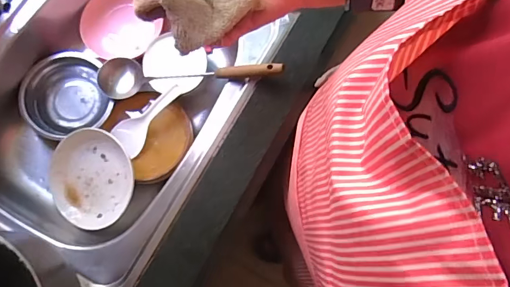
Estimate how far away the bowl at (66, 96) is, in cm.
67.2
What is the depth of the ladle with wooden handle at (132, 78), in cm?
61.5
